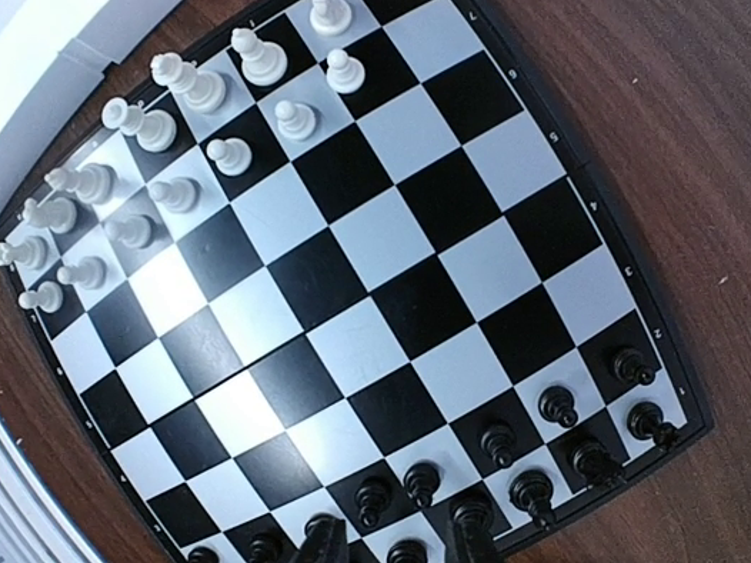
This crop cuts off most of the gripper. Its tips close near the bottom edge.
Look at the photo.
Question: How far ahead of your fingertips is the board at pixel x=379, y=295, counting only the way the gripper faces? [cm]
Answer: 11.5

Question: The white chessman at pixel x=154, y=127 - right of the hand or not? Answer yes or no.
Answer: no

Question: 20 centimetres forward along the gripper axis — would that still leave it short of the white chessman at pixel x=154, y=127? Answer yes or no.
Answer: no

